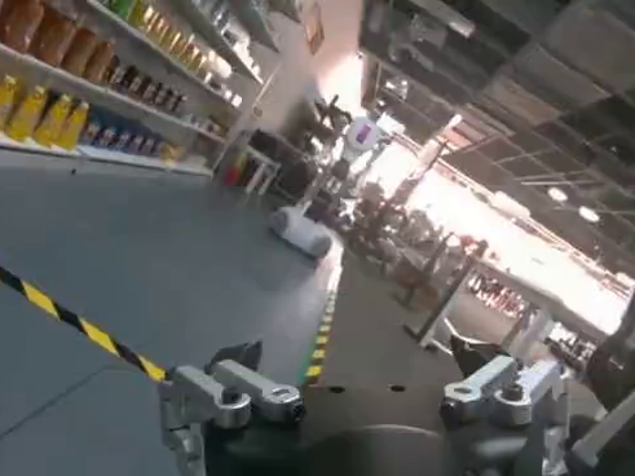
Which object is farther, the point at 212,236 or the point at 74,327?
the point at 212,236

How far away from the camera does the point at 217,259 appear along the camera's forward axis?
2132mm

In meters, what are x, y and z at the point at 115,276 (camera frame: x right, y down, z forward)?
(-0.633, 0.120, 1.348)

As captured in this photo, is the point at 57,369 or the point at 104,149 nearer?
the point at 57,369

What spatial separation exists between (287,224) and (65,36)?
2.24 meters

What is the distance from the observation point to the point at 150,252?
5.536 feet

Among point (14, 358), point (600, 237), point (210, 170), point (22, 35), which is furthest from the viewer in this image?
point (600, 237)

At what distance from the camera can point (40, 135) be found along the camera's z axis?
1824mm

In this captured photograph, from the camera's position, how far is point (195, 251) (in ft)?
6.71

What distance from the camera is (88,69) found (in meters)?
1.90

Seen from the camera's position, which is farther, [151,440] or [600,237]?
[600,237]

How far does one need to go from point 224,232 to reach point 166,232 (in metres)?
0.68

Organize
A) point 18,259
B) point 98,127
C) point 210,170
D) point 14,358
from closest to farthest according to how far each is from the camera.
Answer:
point 14,358 → point 18,259 → point 98,127 → point 210,170

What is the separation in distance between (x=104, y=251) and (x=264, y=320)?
670mm

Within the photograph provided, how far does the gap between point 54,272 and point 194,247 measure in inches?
36.10

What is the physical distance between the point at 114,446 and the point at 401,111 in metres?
5.59

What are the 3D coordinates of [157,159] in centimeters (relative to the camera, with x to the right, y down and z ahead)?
(-106.6, -52.1, 286.2)

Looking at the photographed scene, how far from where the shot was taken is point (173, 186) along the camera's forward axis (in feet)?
9.75

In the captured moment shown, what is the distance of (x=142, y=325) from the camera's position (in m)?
1.18

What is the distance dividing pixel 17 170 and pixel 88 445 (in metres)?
1.33

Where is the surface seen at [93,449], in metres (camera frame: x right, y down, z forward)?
(-0.384, 0.363, 0.731)

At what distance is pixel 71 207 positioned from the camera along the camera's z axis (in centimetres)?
163.0

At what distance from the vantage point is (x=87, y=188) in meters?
1.92
